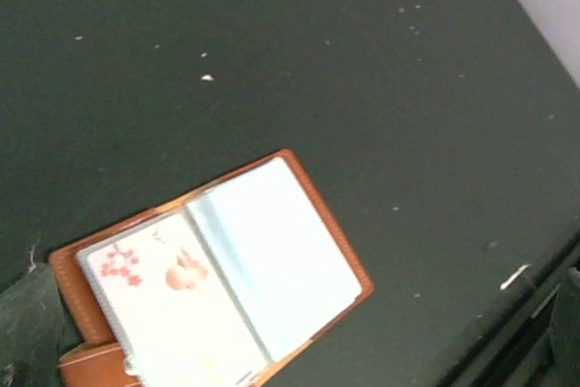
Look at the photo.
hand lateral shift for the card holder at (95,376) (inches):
left by 3.5
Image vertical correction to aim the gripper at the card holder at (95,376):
down
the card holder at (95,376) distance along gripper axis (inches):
3.1
